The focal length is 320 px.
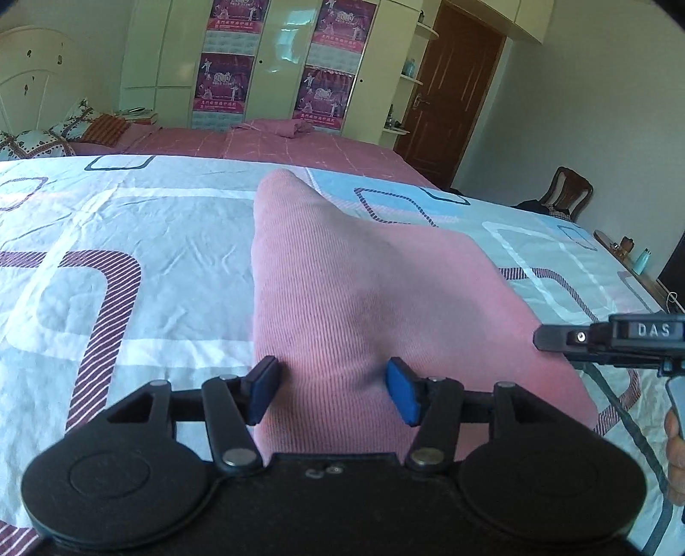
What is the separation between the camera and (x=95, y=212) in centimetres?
26.1

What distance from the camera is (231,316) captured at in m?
0.211

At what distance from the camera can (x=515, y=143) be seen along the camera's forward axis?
2457 mm

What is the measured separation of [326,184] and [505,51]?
351.9 cm

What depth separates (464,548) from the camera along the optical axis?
0.035m

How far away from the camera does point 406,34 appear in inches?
70.23

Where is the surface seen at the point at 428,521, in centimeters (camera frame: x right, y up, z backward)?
(1.6, -4.0, -4.3)

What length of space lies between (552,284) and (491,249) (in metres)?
0.111

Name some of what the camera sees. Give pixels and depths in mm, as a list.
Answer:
- wooden chair (567, 192): 1905 mm
- brown wooden door (445, 94): 2596 mm

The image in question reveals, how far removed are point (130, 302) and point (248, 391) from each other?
0.152 metres

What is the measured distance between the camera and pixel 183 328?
0.191 metres

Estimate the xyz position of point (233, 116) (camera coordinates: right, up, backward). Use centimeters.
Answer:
(-73.5, 125.8, -196.6)

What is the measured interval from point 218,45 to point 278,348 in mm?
2369

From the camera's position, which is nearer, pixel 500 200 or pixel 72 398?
pixel 72 398

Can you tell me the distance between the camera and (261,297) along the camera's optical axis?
0.172 metres

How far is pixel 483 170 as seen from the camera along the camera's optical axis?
114.41 inches

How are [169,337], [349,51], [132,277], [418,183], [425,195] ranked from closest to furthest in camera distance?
[169,337]
[132,277]
[425,195]
[418,183]
[349,51]

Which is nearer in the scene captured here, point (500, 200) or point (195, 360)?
point (195, 360)
